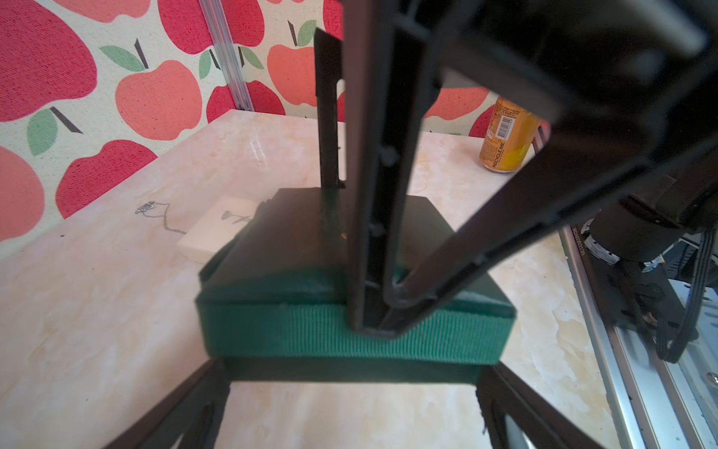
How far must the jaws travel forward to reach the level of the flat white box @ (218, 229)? 8.3 in
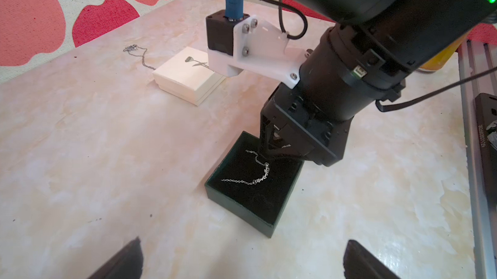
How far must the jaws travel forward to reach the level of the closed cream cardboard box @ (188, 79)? 10.0 in
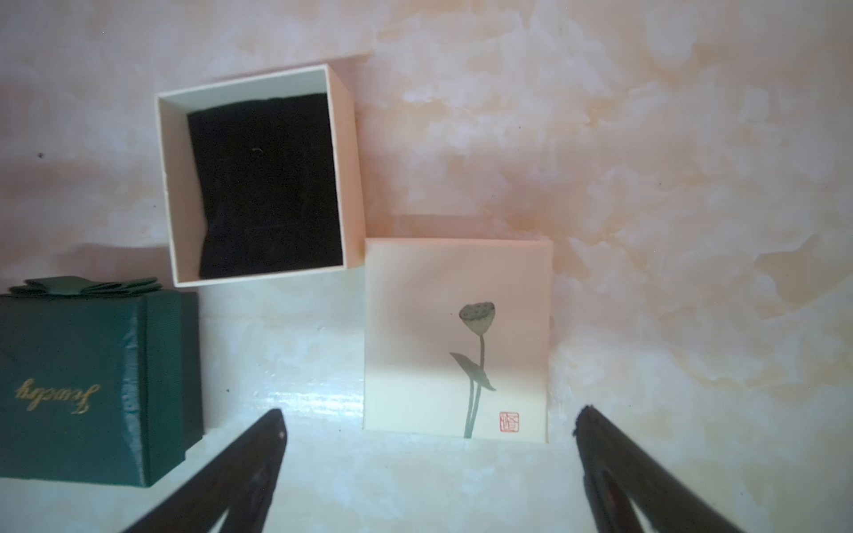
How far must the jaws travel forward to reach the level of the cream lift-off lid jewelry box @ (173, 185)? 3.2 in
